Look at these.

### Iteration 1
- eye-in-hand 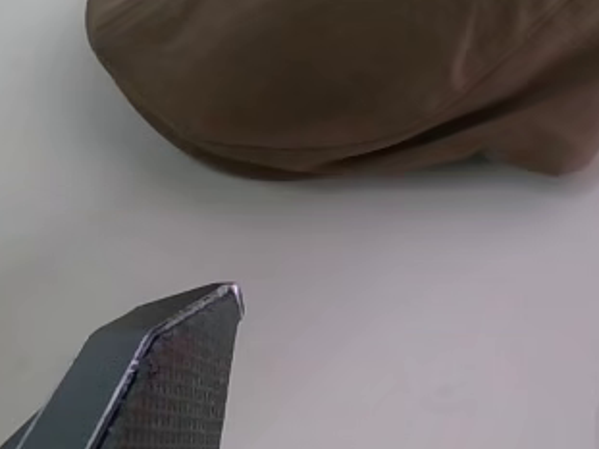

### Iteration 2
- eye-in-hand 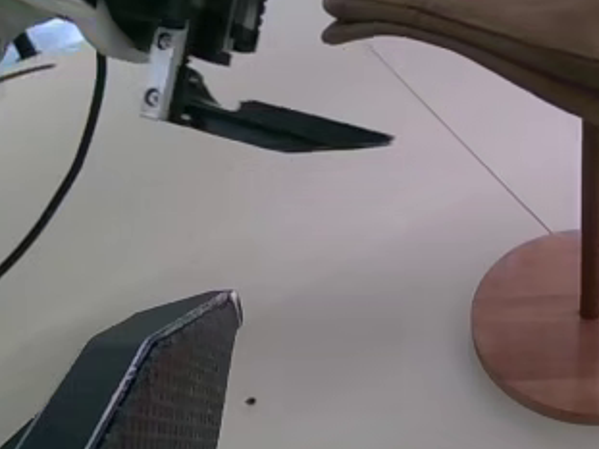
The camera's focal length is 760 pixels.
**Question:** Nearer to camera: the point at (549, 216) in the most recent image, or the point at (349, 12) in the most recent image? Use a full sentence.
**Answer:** Comparing the point at (549, 216) in the most recent image and the point at (349, 12) in the most recent image, the smaller distance from the camera belongs to the point at (349, 12) in the most recent image.

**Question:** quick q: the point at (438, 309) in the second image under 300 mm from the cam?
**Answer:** No.

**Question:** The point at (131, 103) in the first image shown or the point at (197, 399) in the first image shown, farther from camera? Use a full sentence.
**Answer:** Of the point at (131, 103) in the first image shown and the point at (197, 399) in the first image shown, the one sitting further away is the point at (131, 103) in the first image shown.

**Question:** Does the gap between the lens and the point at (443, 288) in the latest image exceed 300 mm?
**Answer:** Yes.

